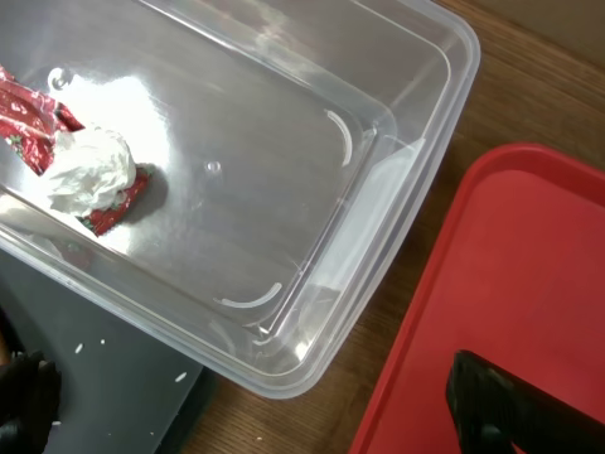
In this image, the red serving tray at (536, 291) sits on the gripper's right.
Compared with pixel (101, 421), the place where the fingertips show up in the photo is higher.
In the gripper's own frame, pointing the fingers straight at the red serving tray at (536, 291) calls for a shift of 18.9 cm right and 8.4 cm down.
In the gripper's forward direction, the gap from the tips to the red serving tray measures 15.3 cm.
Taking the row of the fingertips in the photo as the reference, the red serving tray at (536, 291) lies above it.
